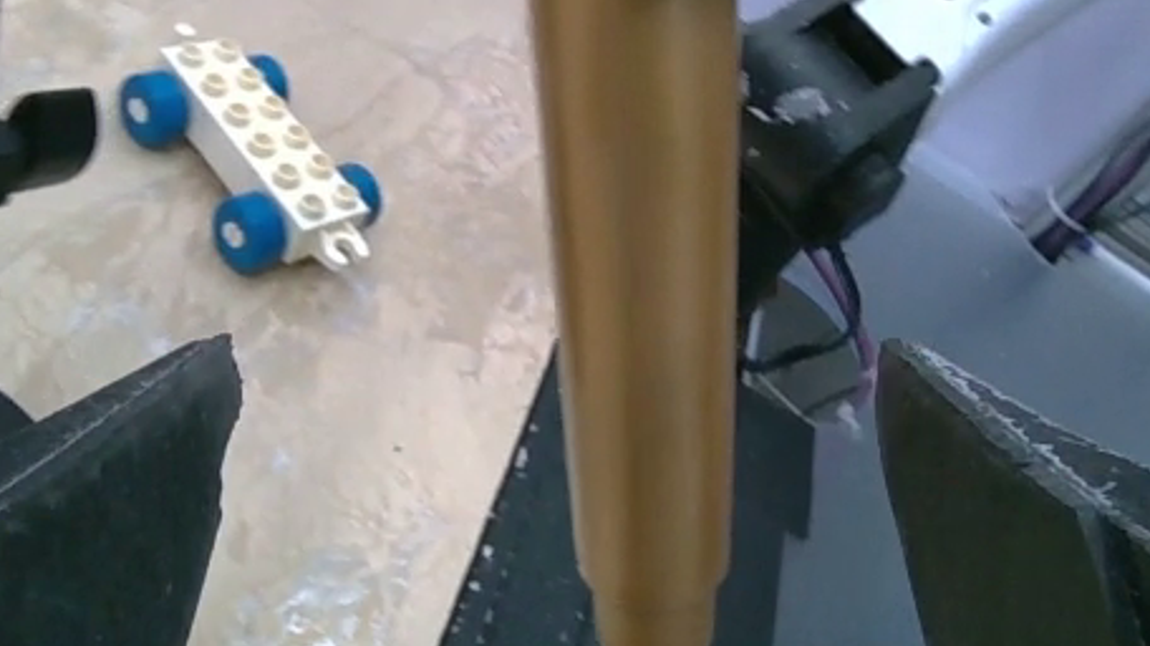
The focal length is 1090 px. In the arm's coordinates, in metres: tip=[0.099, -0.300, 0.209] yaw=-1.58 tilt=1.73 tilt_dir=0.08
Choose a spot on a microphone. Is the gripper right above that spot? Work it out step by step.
Microphone: pixel (629, 152)
Going straight down, the gripper lands: below the picture
Offset right in the picture ≈ 0.004 m
Offset up in the picture ≈ 0.032 m
Picture right, in the arm's axes = (cos(yaw), sin(yaw)) = (cos(-1.58), sin(-1.58)) = (-0.009, -1.000)
Picture up, in the arm's axes = (-sin(yaw), cos(yaw)) = (1.000, -0.009)
Move = offset right × picture right + offset up × picture up = 0.004 × (-0.009, -1.000) + 0.032 × (1.000, -0.009) = (0.032, -0.004) m
Goal = tip + move = (0.099, -0.300) + (0.032, -0.004) = (0.131, -0.304) m
Length of the move = √(0.032² + (-0.004)²) = 0.032 m
Lined up (within 0.02 m)? 0.032 ≥ 0.02, so no
